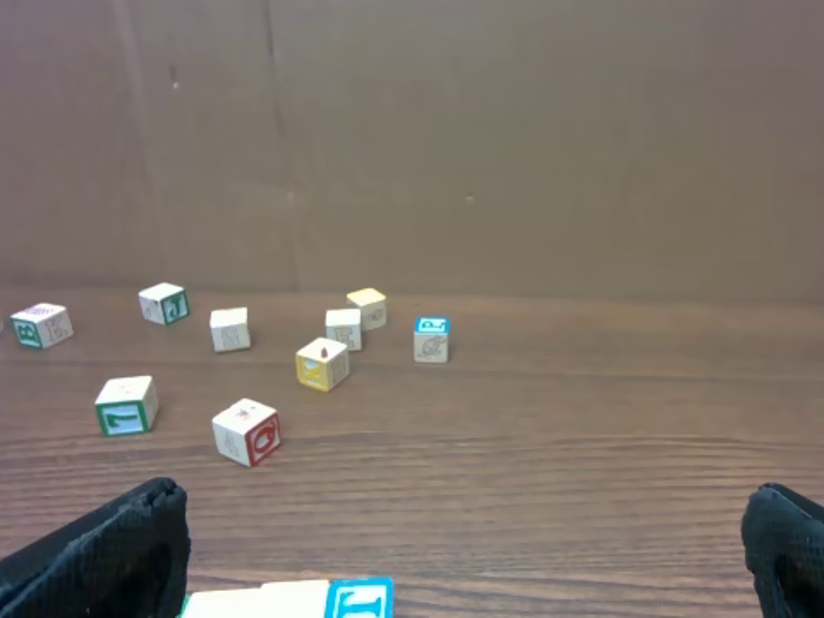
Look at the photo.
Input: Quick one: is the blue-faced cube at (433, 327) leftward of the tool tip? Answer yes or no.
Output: Yes.
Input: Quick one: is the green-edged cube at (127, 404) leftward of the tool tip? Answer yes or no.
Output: Yes.
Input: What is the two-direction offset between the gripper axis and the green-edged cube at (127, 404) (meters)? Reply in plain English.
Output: The alignment correction needed for the green-edged cube at (127, 404) in the gripper's own frame is 0.249 m to the left and 0.152 m down.
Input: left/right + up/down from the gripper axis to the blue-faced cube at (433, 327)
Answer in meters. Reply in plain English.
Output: To line the gripper up with the blue-faced cube at (433, 327) in its own frame, it should move 0.043 m to the left and 0.151 m down.
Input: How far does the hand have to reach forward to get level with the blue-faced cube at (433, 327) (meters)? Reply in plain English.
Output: Along where the gripper points, the separation between its tips and the blue-faced cube at (433, 327) is 0.372 m.
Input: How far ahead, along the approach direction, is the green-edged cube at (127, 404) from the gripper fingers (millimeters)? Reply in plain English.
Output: Depth-wise, along the approach, the green-edged cube at (127, 404) lies in front of the fingers by 251 mm.
